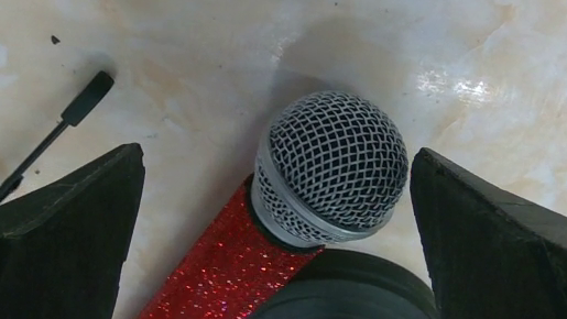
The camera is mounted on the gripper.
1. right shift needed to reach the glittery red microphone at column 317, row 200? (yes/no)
yes
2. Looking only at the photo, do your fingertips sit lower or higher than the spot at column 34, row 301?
higher
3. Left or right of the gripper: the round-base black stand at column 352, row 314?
right
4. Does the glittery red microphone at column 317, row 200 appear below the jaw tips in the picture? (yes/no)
yes
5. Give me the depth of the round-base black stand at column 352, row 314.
229 mm
